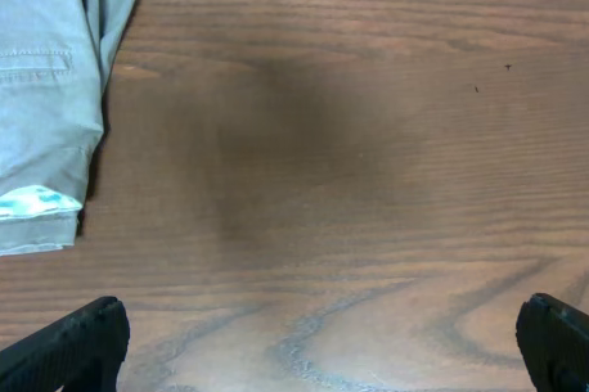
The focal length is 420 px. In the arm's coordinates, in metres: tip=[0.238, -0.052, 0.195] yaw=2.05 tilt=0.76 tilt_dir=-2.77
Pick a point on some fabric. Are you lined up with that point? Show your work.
Fabric: pixel (22, 3)
Where the gripper would land if lowered vertically: (292, 303)
Offset right in the image: about -0.197 m
Offset up in the image: about 0.199 m
Image right, in the arm's axes = (cos(yaw), sin(yaw)) = (cos(2.05), sin(2.05)) = (-0.461, 0.887)
Image up, in the arm's axes = (-sin(yaw), cos(yaw)) = (-0.887, -0.461)
Move = offset right * image right + offset up * image up = -0.197 * (-0.461, 0.887) + 0.199 * (-0.887, -0.461) = (-0.086, -0.266) m
New position = tip + move = (0.238, -0.052) + (-0.086, -0.266) = (0.152, -0.318) m
Length of the move = sqrt((-0.086)^2 + (-0.266)^2) = 0.280 m
Lined up (within 0.02 m)? 0.280 >= 0.02, so no
